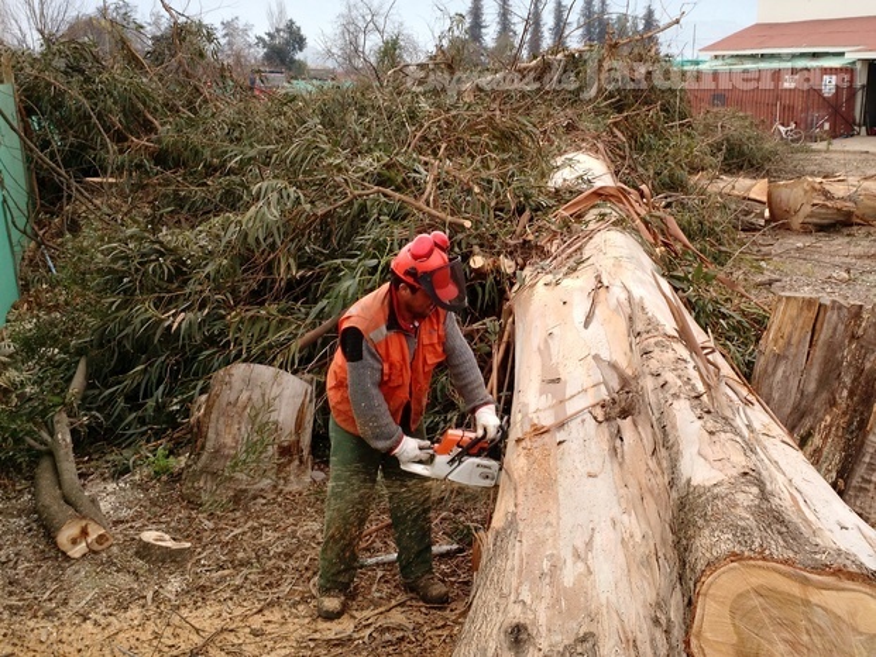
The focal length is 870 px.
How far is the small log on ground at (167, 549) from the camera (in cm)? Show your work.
Endpoints: (136, 544), (191, 552)
True size ≈ 23.6 cm
Size in pixels = √((191 - 136)² + (552 - 544)²) = 56 px
Distance from the camera = focal length · true size / size in pixels = 870 · 23.6 / 56 = 366.6 cm
